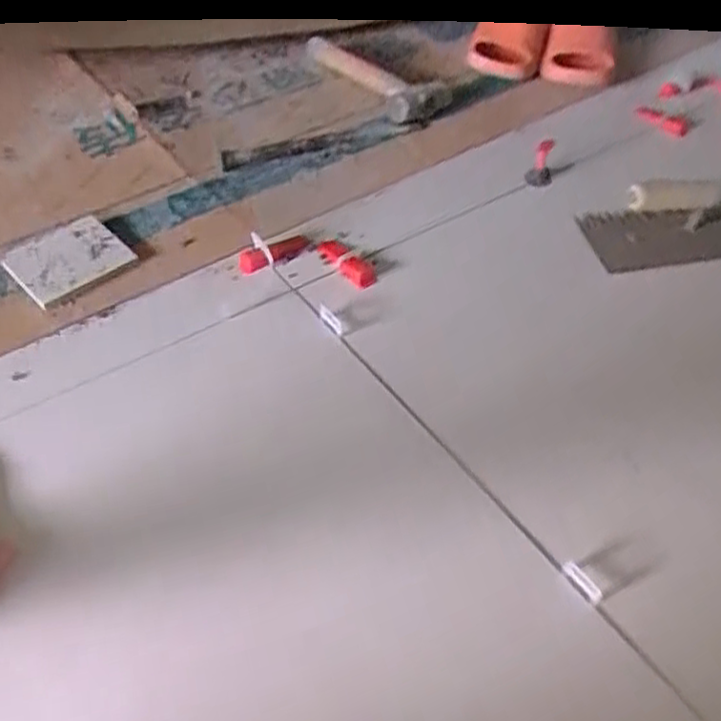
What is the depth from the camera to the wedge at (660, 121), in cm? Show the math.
Edges: (635, 113), (691, 127)
Real size parallel to the image plane ≈ 8.5 cm
Size in pixels = √((691 - 635)² + (127 - 113)²) = 58 px
Focal length ≈ 690 px
Distance from the camera = focal length · real size / size in pixels = 690 · 8.5 / 58 = 101.1 cm
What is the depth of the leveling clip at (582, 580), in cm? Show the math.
Edges: (565, 563), (601, 601)
Real size parallel to the image plane ≈ 4.2 cm
Size in pixels = √((601 - 565)² + (601 - 563)²) = 52 px
Distance from the camera = focal length · real size / size in pixels = 690 · 4.2 / 52 = 55.7 cm
